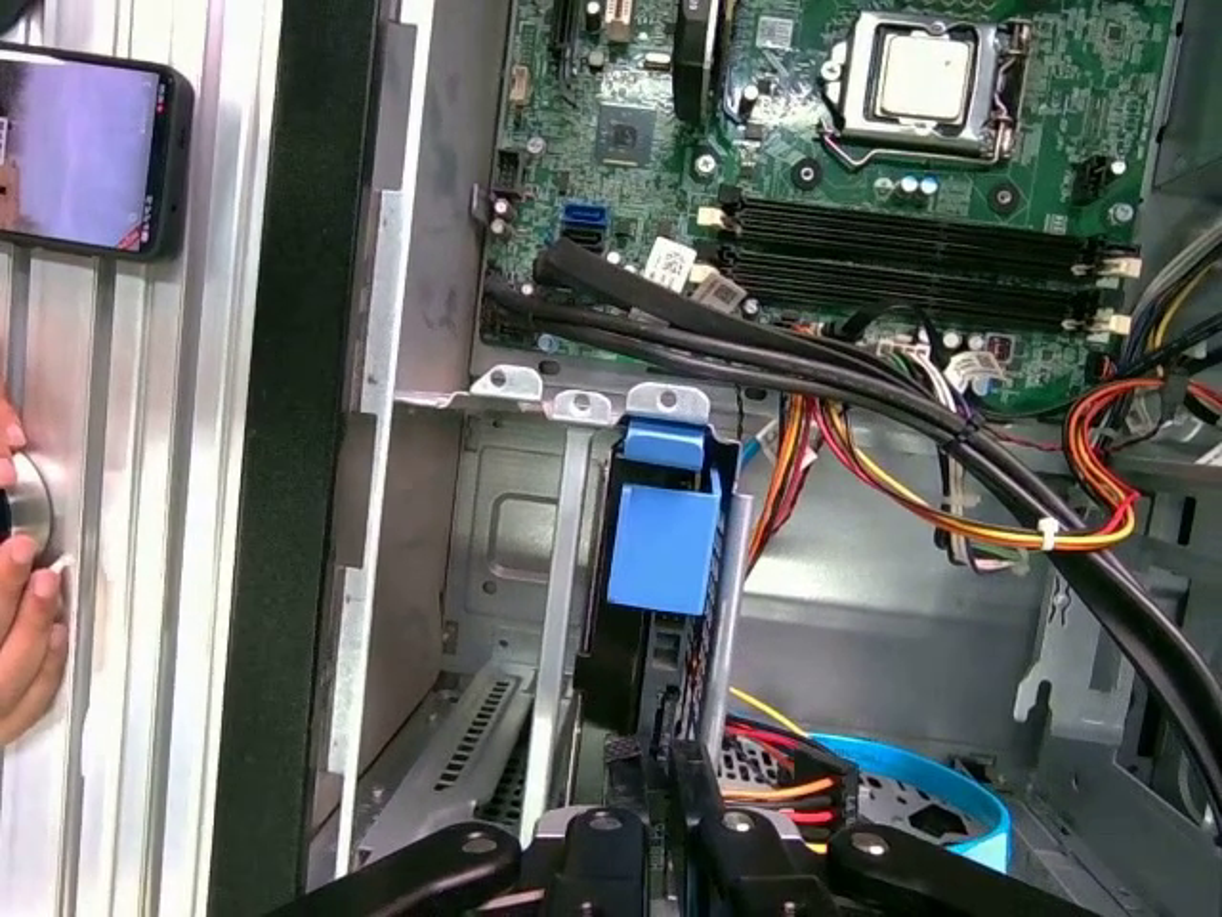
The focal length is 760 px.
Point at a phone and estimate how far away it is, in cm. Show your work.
Position in the image: (96, 128)
Endpoints: (84, 252), (97, 56)
Apparent size = sqrt((97 - 84)^2 + (252 - 56)^2) = 196 px
True size: about 8.0 cm
Distance = focal length * true size / apparent size = 760 * 8.0 / 196 = 31.0 cm
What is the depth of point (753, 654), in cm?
32.4
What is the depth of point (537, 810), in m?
0.172
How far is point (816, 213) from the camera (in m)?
0.290
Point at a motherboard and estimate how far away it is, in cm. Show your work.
Position in the image: (816, 163)
Endpoints: (487, 205), (1138, 205)
Apparent size = 1138 - 487 = 651 px
True size: about 25.0 cm
Distance = focal length * true size / apparent size = 760 * 25.0 / 651 = 29.2 cm
